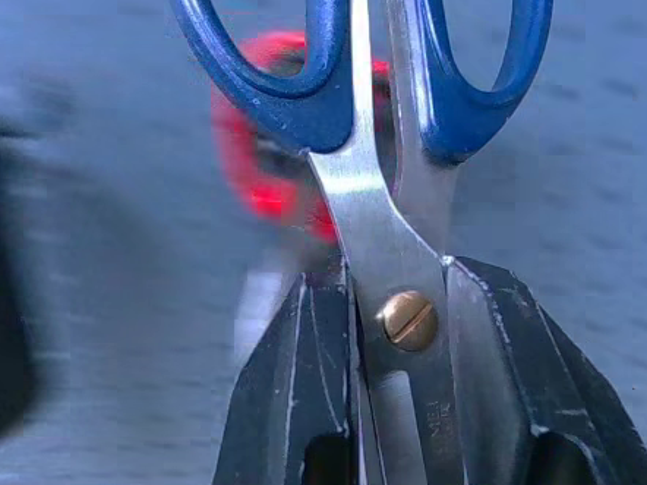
If I'm looking through this camera, how far away is pixel (x=174, y=226), in centimetres?
Answer:
Roughly 26.6 centimetres.
the depth at pixel (x=605, y=302), in centimetres?
Answer:
That's 27.1 centimetres.
I need to know if the blades at pixel (x=387, y=241) is closer than 5 centimetres to the camera. Write 1 for yes and 0 for no.
Answer:
0
What's the range from the camera to pixel (x=268, y=446), in centimetres?
Answer:
Pixel (x=268, y=446) sits about 6.4 centimetres away.
Pixel (x=289, y=349) further away than pixel (x=592, y=163)? Write 1 for yes and 0 for no.
Answer:
0
Range to pixel (x=523, y=412), in centimetres?
Answer:
That's 6.5 centimetres.
